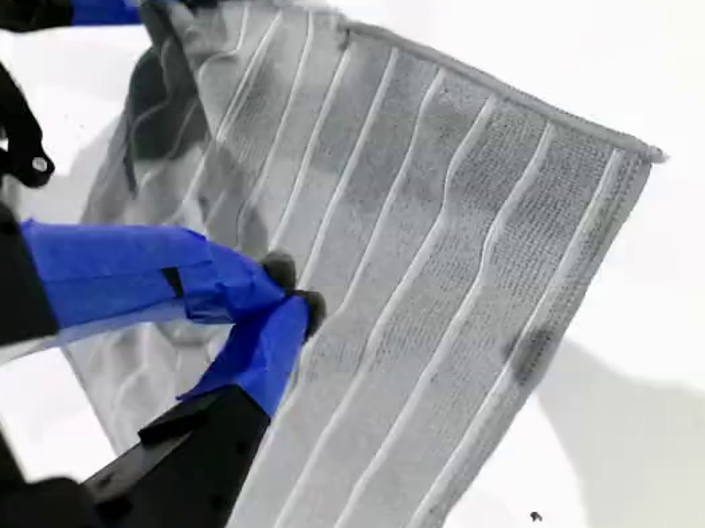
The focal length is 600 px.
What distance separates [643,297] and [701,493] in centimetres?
5.7

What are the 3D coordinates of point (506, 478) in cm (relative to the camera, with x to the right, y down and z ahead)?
(5.4, 7.5, 21.5)

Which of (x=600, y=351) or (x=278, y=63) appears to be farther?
(x=278, y=63)

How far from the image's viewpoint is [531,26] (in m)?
0.198

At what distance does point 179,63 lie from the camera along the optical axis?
0.330 metres

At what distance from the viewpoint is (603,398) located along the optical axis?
19.3 cm

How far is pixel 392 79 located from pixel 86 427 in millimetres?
327

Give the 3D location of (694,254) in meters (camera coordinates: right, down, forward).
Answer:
(0.096, -0.003, 0.172)

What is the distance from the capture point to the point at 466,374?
221mm

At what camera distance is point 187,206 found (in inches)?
13.17

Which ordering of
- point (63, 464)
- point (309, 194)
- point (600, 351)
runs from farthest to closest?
point (63, 464)
point (309, 194)
point (600, 351)

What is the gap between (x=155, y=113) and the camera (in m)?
0.350

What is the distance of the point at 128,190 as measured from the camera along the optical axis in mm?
387

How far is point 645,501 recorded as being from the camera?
18.6cm

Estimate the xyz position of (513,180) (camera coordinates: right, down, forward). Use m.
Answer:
(0.054, -0.028, 0.204)

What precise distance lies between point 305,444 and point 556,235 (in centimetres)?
14.7

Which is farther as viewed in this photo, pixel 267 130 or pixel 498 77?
pixel 267 130

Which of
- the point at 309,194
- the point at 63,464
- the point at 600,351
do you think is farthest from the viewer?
the point at 63,464

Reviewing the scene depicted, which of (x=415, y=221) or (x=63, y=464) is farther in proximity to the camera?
(x=63, y=464)

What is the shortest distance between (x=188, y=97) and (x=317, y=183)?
0.364ft

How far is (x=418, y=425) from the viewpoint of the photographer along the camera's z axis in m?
0.235

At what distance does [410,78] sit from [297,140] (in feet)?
0.215

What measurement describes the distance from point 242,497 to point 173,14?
0.833ft
